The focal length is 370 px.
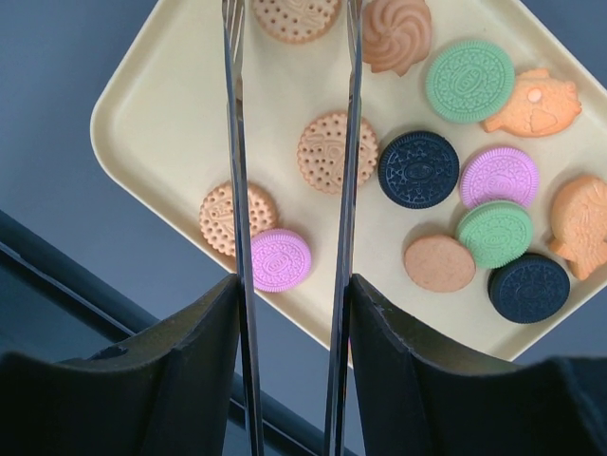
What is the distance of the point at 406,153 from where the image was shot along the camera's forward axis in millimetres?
213

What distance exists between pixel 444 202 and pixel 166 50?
19.1cm

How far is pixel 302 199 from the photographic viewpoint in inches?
9.34

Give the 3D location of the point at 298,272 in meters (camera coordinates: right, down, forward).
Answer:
(-0.003, 0.027, 0.242)

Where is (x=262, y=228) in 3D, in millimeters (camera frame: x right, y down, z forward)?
(-26, -2, 234)

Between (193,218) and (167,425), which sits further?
(193,218)

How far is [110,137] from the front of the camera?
232 mm

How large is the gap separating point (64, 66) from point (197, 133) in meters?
0.092

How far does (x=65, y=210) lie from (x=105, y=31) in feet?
0.393

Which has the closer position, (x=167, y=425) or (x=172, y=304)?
(x=167, y=425)

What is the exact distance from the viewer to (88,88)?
0.230 m

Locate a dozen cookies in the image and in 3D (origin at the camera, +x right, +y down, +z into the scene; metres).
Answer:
[418,169], at (0.067, -0.036, 0.214)

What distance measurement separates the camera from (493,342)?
25.5 cm

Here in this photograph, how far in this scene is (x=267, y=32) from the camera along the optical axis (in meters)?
0.205

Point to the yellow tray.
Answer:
[161, 104]

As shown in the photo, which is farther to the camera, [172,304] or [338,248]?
[172,304]

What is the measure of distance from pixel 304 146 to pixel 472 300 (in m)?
0.151

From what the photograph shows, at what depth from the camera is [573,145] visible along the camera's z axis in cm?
21.5

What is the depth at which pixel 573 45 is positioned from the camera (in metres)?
0.203
